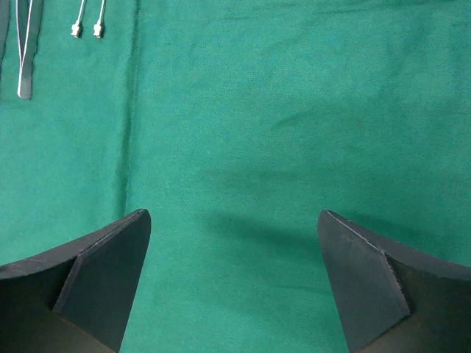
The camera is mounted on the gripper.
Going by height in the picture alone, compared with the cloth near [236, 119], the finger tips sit lower.
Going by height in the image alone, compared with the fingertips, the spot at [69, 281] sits lower.
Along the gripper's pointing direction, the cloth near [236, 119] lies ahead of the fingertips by 3 in.
